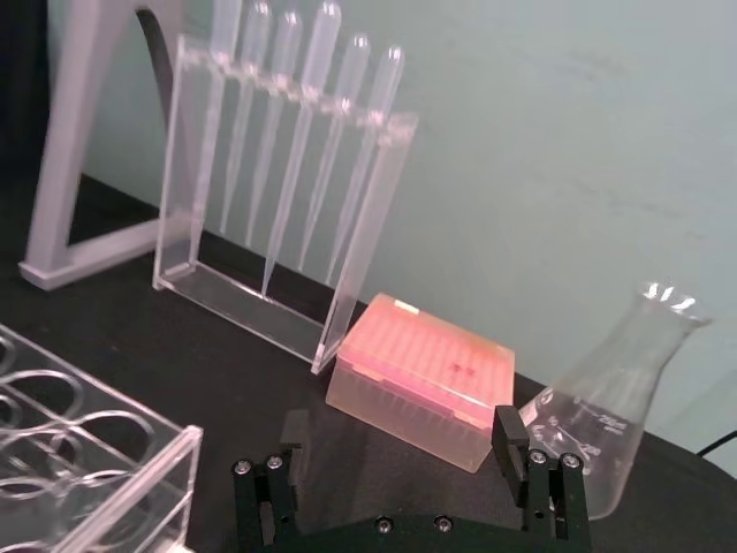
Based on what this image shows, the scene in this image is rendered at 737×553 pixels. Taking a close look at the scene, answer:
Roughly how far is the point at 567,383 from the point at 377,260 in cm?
49.2

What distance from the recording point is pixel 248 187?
2.586 ft

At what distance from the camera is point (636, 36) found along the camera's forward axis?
0.525 meters

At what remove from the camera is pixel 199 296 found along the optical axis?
1.205ft

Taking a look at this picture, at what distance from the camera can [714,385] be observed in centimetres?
65.5

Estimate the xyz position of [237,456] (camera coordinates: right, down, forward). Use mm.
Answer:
(-75, 103, 260)

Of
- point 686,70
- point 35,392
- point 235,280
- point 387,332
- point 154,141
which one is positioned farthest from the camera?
point 154,141

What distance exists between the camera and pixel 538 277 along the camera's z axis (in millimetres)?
676

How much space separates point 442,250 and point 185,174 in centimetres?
45.9

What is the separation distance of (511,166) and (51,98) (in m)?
0.785

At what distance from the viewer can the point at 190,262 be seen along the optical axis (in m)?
0.384

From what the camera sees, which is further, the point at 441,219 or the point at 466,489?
the point at 441,219

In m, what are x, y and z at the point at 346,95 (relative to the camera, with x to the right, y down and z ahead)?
(-0.013, -0.112, 0.277)

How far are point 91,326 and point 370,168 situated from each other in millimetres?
220

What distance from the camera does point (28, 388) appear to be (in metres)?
0.248

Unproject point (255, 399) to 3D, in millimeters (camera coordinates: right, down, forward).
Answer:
(-75, 81, 300)

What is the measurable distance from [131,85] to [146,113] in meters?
0.051

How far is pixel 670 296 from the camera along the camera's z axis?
267mm

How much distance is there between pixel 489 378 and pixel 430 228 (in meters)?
0.428

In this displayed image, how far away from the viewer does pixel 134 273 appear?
376 millimetres

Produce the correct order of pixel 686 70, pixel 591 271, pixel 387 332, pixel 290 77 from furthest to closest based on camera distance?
pixel 591 271
pixel 686 70
pixel 387 332
pixel 290 77

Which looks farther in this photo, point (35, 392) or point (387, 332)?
point (387, 332)
